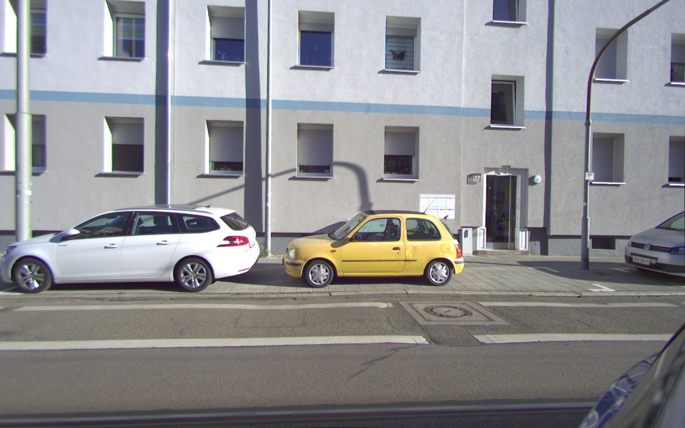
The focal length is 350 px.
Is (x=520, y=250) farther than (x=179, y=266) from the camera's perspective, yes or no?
Yes

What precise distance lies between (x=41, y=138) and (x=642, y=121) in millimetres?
17579

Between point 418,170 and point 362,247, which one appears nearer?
point 362,247

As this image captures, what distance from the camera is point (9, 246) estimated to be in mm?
6241

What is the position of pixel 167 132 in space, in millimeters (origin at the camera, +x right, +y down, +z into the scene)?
(-4603, -2029, 9581)

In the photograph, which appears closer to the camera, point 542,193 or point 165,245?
point 165,245

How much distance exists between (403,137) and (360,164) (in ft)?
5.29

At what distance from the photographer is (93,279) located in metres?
6.21

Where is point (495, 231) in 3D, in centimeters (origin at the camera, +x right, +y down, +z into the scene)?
(586, 76, 1315)

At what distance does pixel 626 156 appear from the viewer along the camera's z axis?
10820 millimetres

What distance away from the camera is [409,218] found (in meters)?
6.99

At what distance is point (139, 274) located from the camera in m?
6.25

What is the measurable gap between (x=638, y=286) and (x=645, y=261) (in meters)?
1.53

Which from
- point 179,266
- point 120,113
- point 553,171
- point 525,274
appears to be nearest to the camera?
point 179,266

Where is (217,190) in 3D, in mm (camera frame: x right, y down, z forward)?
(-3350, -519, 9864)

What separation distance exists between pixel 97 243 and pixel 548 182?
454 inches

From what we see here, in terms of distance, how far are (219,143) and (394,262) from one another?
6.32 m

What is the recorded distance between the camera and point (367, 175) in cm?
1018

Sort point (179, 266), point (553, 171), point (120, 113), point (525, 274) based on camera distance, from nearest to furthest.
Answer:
point (179, 266) < point (525, 274) < point (120, 113) < point (553, 171)

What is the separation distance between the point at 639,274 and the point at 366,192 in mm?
6695

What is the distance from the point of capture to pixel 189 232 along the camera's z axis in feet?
20.9

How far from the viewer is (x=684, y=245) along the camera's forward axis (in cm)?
743

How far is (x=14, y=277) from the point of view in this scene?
20.2ft
